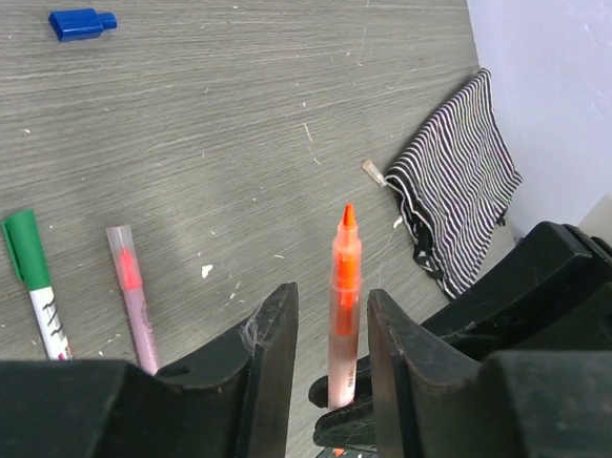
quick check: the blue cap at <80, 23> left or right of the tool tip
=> Left.
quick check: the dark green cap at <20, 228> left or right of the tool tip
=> Left.
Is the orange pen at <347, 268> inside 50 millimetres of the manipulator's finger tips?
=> Yes.
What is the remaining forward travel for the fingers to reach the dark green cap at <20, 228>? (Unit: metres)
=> 0.056 metres.
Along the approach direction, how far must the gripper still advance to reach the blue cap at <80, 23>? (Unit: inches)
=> 6.3 inches.
